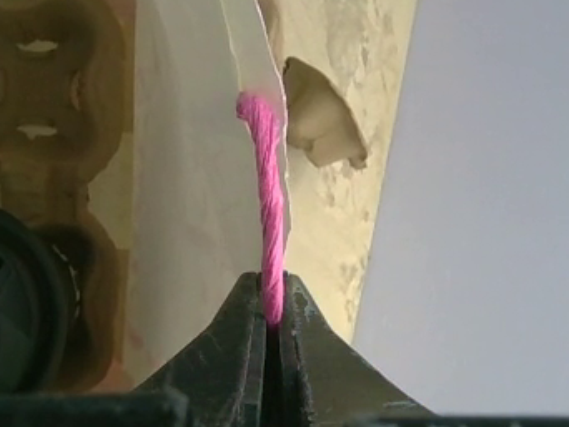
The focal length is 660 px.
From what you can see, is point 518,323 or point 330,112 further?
point 518,323

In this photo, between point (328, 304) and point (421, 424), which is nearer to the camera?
point (421, 424)

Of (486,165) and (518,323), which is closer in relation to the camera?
(518,323)

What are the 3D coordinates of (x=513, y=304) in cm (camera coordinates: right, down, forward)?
(23.9, 9.6, 68.6)

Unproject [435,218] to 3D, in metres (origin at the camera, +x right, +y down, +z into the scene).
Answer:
(0.173, 0.006, 0.754)

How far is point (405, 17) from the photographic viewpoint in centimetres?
80.1

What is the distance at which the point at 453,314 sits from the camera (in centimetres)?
71.8

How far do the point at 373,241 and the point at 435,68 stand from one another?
8.79 inches

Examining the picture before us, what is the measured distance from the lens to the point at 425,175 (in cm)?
77.2

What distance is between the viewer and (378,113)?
77.5cm

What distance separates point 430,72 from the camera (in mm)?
797

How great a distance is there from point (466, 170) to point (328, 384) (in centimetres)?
69.7

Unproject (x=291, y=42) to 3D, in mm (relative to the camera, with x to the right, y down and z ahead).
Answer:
(7, -164, 627)

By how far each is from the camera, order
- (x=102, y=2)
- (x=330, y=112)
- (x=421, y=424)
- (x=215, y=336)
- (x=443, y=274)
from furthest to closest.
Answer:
(x=443, y=274) > (x=330, y=112) > (x=102, y=2) > (x=215, y=336) > (x=421, y=424)

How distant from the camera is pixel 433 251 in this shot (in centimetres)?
74.7

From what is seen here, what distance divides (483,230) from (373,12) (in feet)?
0.898

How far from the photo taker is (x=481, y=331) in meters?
0.698

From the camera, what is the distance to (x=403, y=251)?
0.766 m

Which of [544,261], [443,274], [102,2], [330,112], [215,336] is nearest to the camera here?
[215,336]

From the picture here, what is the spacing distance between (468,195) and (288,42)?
274 mm

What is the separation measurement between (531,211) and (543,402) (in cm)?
19.6

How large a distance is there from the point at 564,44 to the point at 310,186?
12.80 inches

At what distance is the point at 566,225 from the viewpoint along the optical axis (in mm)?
673
